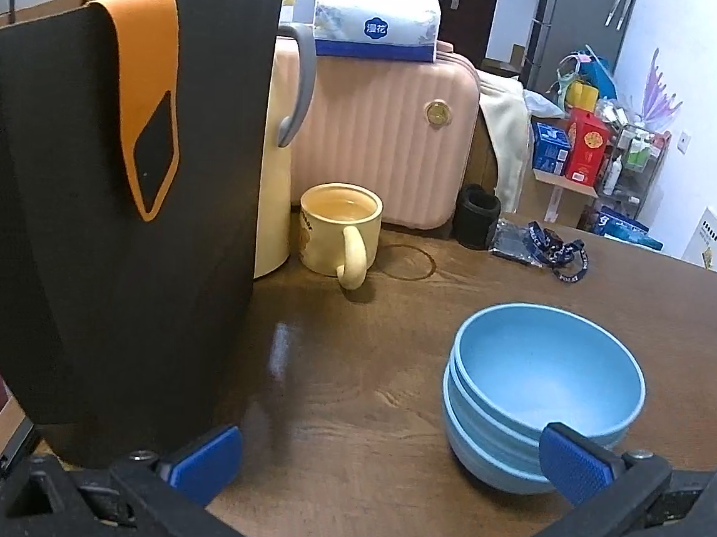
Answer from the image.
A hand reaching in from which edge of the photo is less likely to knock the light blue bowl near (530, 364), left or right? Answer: left
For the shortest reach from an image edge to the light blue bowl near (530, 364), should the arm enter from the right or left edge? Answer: right
